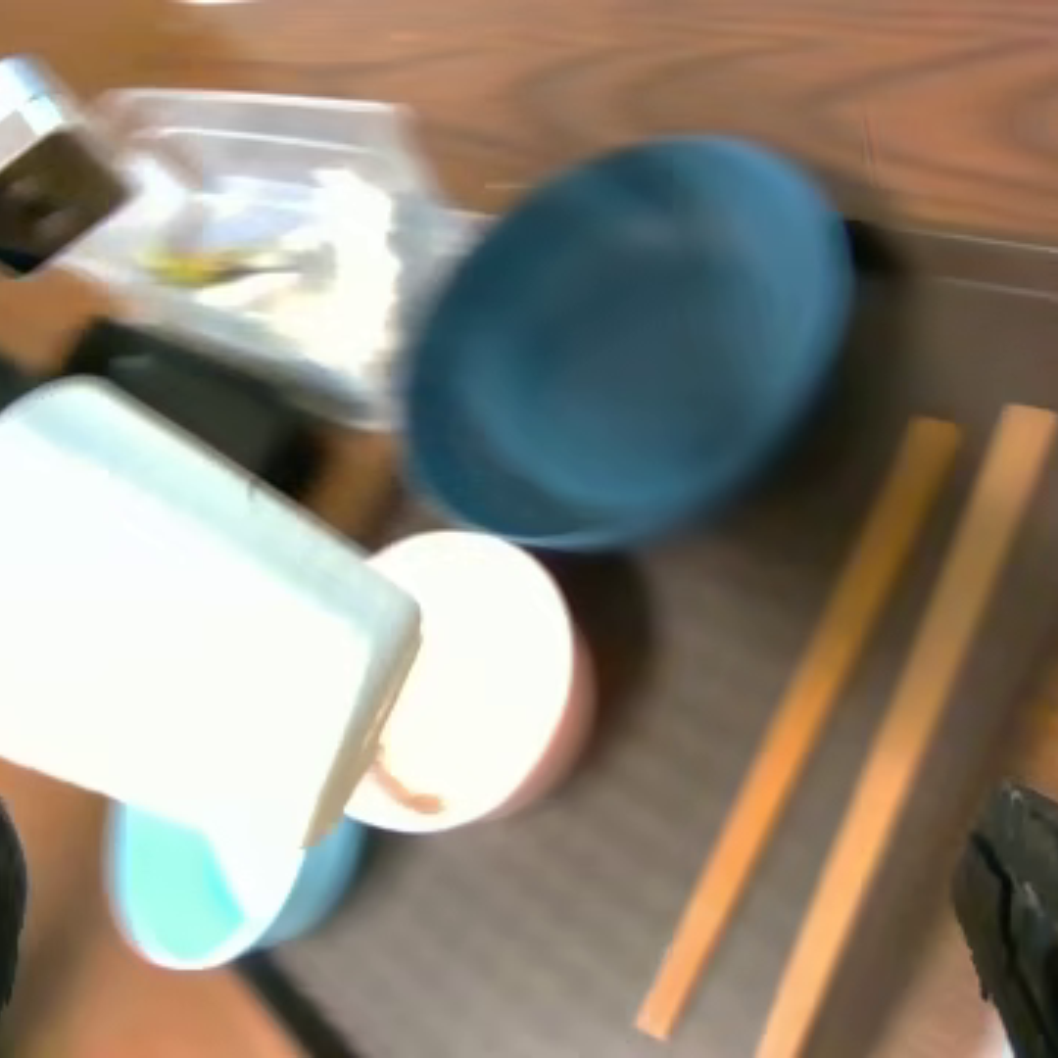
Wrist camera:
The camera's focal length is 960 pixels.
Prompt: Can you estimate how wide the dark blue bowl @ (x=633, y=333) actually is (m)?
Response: 0.196m, roughly.

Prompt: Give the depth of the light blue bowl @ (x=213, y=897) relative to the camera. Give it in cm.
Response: About 43.0cm.

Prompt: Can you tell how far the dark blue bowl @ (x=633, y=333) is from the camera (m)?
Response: It's roughly 0.449m from the lens.

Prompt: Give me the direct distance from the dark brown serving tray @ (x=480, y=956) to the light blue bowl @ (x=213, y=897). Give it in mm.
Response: Just about 138mm.

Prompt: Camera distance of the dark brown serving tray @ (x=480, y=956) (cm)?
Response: Roughly 36.3cm from the viewpoint.

